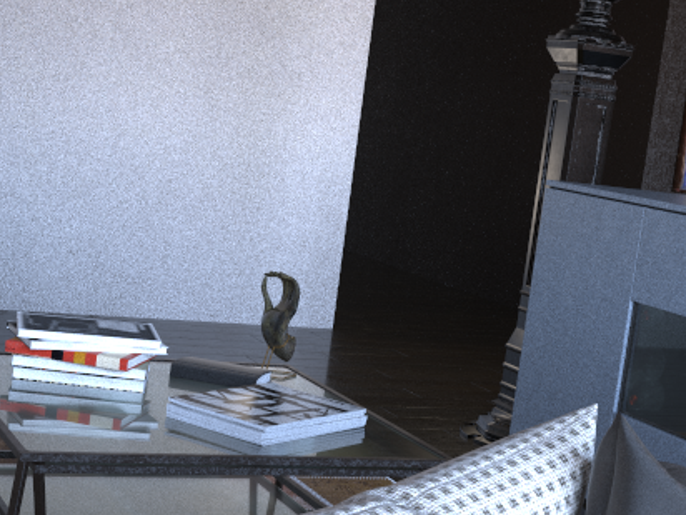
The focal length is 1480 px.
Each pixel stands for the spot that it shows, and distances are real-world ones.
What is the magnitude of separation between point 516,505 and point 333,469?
1.34m

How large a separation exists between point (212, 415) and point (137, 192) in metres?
3.54

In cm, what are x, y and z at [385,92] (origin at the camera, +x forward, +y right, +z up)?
(954, 27, 106)

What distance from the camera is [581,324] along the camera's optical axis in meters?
4.07

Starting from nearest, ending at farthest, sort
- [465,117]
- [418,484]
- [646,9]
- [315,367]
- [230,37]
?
[418,484] → [315,367] → [230,37] → [646,9] → [465,117]

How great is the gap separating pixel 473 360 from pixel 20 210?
1.93 metres

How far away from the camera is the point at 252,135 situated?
616cm

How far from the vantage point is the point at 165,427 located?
8.22 feet

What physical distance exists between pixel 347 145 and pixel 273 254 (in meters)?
0.56

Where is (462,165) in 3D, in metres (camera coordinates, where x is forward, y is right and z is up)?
(8.57, 0.69, 0.53)

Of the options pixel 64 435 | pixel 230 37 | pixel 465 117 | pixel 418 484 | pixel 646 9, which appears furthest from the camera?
pixel 465 117

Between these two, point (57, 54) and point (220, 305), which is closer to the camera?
point (57, 54)

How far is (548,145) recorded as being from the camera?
4.62 meters

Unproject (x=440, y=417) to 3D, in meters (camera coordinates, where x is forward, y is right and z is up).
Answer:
(4.88, 0.32, -0.53)

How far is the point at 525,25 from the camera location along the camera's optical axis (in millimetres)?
8053

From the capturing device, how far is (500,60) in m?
8.26

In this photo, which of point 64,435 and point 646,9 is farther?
point 646,9

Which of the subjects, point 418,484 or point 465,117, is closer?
point 418,484

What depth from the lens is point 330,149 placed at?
6315mm

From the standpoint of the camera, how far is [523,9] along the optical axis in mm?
8086

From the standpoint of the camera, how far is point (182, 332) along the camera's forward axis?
5.86m

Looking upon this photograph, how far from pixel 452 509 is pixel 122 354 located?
1710mm

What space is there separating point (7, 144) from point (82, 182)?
34 centimetres
